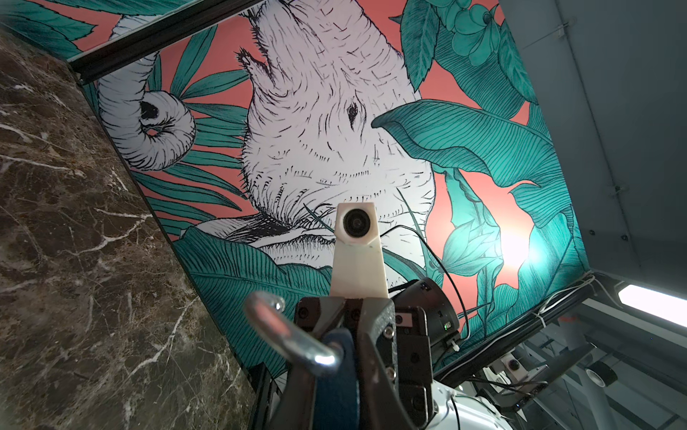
[request] Guess how far the surface at (261, 280) is from the lens. In inches, please.
[reply] 23.3 in.
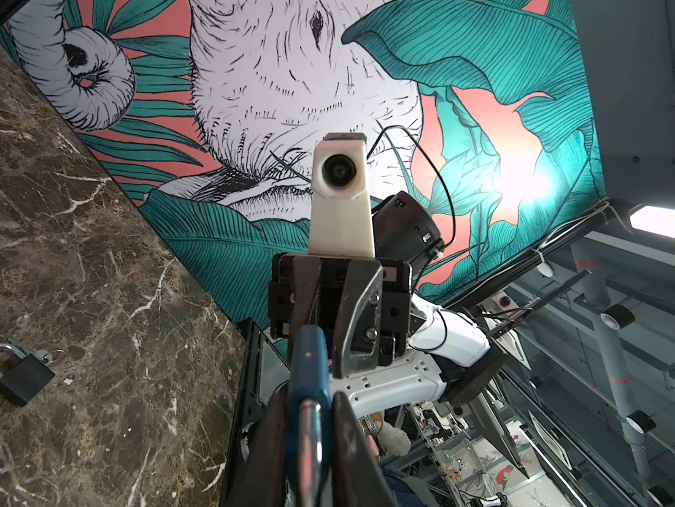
[request] Guess how far the surface at (227, 298) is from the lens. In inches, please.
[reply] 27.0 in.
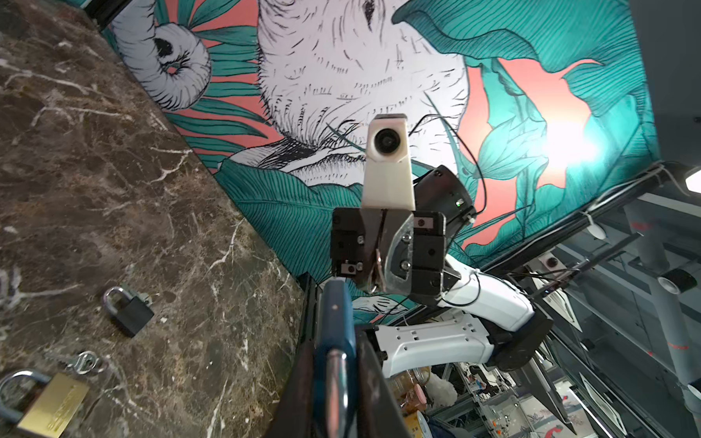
[request] Guess how far the surface at (269, 220) is from the lens. In inches, please.
[reply] 27.4 in.
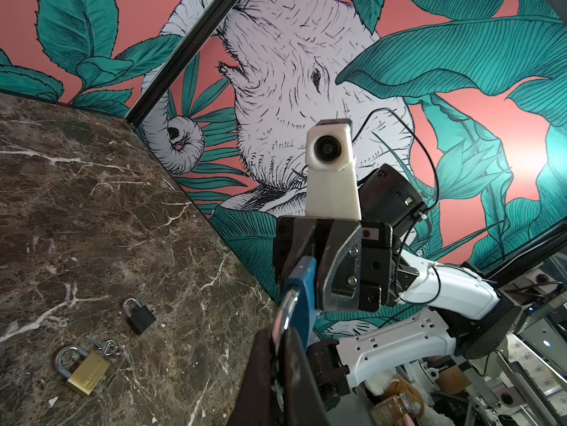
[request] Guess how far the surface at (534, 244) is from the lens. In inches, please.
[reply] 25.7 in.
